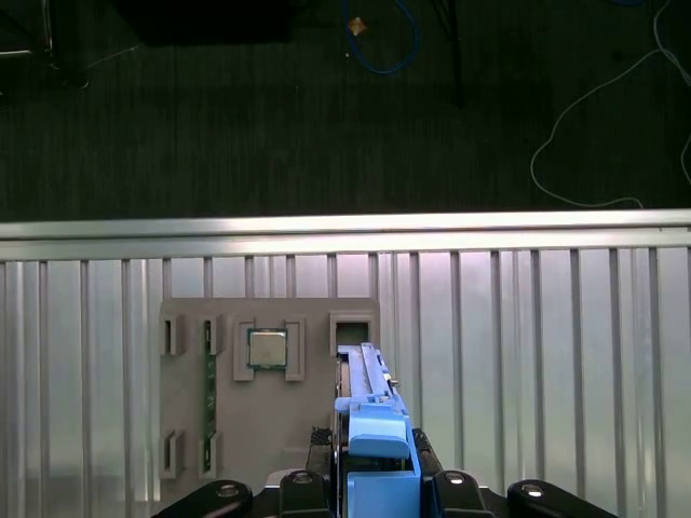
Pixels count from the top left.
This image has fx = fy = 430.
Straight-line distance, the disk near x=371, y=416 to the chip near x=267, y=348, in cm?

27.4

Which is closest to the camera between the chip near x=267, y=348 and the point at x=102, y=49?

chip near x=267, y=348

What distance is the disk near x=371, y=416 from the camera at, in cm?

12.7

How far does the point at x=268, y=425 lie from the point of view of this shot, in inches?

15.6

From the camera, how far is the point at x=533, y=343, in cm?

41.6

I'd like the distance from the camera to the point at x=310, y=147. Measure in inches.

48.3

